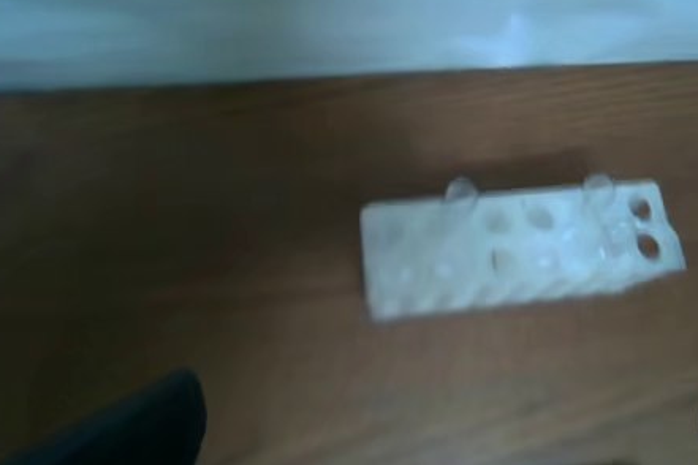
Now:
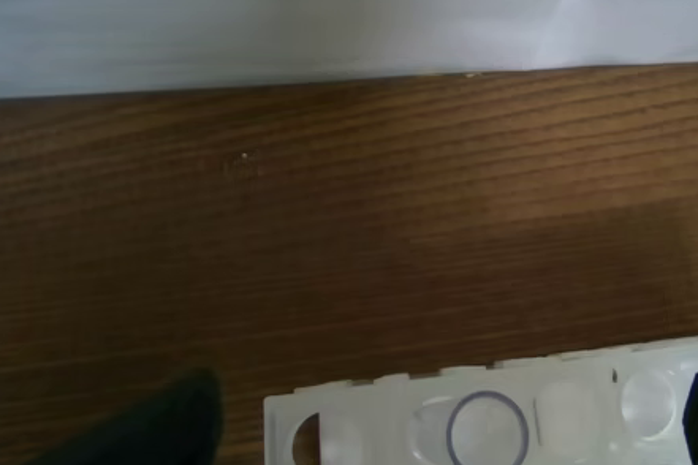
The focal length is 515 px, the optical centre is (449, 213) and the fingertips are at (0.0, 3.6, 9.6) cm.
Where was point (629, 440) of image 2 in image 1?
[531, 233]
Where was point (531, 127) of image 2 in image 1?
[495, 103]
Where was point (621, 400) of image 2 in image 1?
[527, 214]
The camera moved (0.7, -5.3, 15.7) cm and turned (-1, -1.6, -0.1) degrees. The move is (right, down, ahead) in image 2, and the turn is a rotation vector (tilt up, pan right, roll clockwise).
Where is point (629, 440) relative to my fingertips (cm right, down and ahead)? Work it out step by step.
Same point in image 1: (531, 233)
Lens distortion: small
Corrected for the turn = (531, 233) rotated by (1, 1.6, 0.1) degrees = (546, 224)
Disparity in y = 224 − 440 = -216 px
Pixels from centre = 224 − 213 = 11 px
Depth = (focal length × move down − pixels from centre × move ahead) / disparity = (515 × (-5.3) − 11 × 15.7) / (-216) = (-2729.5 − 172.7) / (-216) = -2902.2 / (-216) = 13.4 cm
Right of the camera = (x − centre x) × depth / focal length = (629 − 449) × 13.4 / 515 = 4.7 cm
Down from the camera = (y − centre y) × depth / focal length = (440 − 213) × 13.4 / 515 = 5.9 cm
From the fingertips = (right, down, depth) − fingertips = (4.7, 5.9, 13.4) − (0.0, 3.6, 9.6) = (4.7, 2.3, 3.8) cm
Would the fingertips close on that exact spot? no
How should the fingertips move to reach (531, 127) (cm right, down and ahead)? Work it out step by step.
Same point in image 1: (495, 103)
Lens distortion: small
Corrected for the turn = (495, 103) rotated by (1, 1.6, 0.1) degrees = (510, 93)
Disparity in y = 93 − 127 = -34 px
Pixels from centre = 93 − 213 = -120 px
Depth = (focal length × move down − pixels from centre × move ahead) / disparity = (515 × (-5.3) − (-120) × 15.7) / (-34) = (-2729.5 − (-1884)) / (-34) = -845.5 / (-34) = 24.9 cm
Right of the camera = (x − centre x) × depth / focal length = (531 − 449) × 24.9 / 515 = 4.0 cm
Down from the camera = (y − centre y) × depth / focal length = (127 − 213) × 24.9 / 515 = -4.2 cm
From the fingertips = (right, down, depth) − fingertips = (4.0, -4.2, 24.9) − (0.0, 3.6, 9.6) = (4.0, -7.8, 15.3) cm
Would the fingertips close on that exact spot? no
